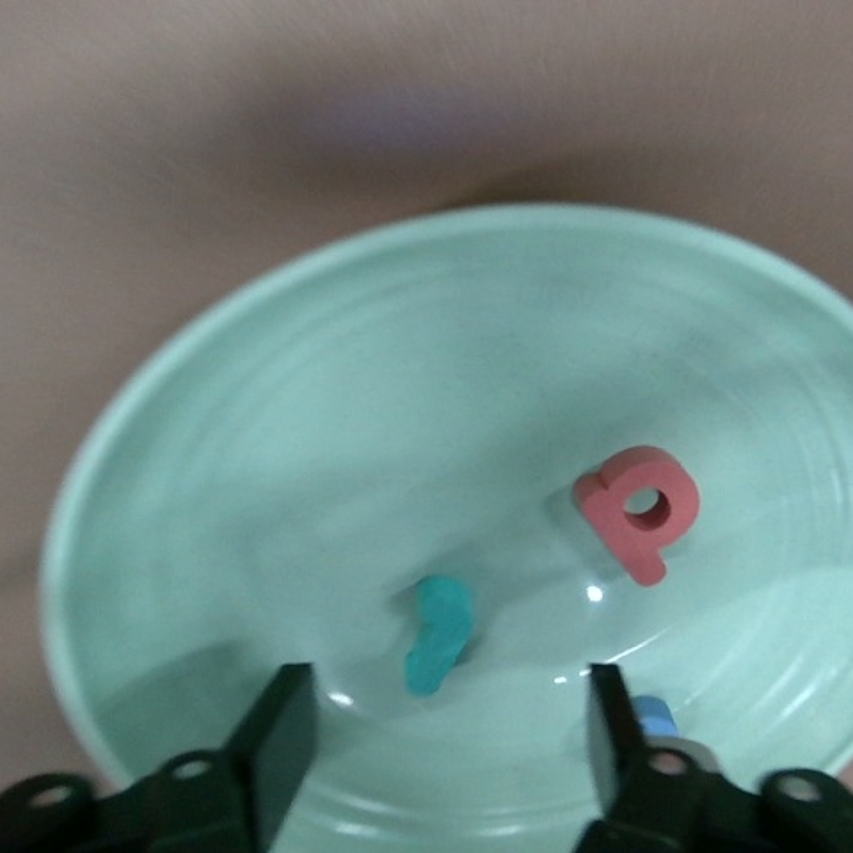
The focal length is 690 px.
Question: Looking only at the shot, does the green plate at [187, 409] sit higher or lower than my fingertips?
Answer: Higher.

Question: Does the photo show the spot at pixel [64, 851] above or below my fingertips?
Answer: Below.

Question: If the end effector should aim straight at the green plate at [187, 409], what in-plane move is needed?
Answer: 5cm to the left / 7cm up.

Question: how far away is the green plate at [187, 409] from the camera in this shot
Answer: 13cm.

